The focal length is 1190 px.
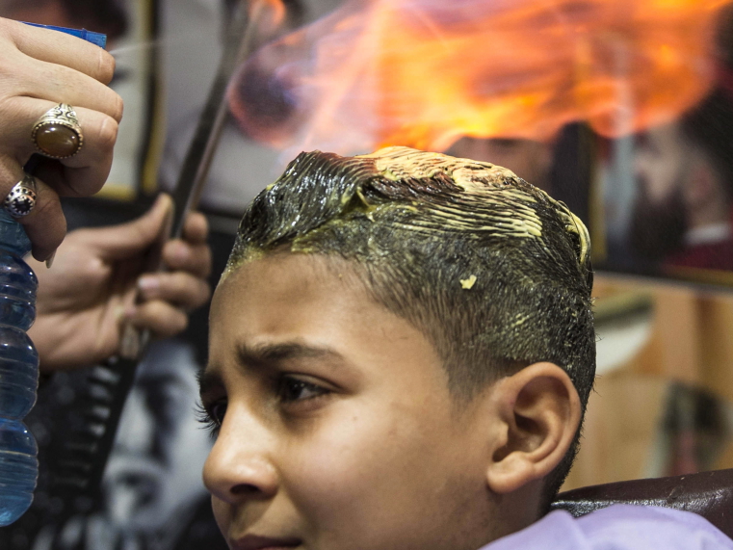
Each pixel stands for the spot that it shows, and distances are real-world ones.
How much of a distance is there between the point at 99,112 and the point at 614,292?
3.54 metres

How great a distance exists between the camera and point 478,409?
1175 millimetres

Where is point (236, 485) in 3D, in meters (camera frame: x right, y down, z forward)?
(-0.12, 0.20, 1.13)

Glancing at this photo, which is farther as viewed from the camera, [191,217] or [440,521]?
[191,217]

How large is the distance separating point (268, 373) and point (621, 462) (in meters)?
3.31

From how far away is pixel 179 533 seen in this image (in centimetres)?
355

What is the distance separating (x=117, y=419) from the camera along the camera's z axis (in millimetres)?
1651

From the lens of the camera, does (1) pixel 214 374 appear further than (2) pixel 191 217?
No

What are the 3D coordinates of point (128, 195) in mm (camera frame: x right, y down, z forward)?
(-729, -246, 3653)

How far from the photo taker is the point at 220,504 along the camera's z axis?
120 centimetres

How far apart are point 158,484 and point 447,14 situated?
6.94ft

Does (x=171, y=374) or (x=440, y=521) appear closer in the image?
(x=440, y=521)

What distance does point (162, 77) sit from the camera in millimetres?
3774

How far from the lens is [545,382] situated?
47.9 inches

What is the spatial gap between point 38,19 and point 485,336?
284 centimetres

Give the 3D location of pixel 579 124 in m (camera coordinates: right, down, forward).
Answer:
(0.81, -0.57, 4.48)

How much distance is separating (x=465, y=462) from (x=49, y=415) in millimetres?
2001

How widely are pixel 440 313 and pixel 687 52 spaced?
285cm

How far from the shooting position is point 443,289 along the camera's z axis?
1.19 m

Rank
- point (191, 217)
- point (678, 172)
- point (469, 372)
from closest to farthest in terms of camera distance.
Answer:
point (469, 372) < point (191, 217) < point (678, 172)

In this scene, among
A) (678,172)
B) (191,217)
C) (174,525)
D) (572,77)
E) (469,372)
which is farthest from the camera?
(678,172)

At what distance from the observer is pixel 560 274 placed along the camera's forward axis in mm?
1279

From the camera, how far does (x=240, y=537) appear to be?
115 cm
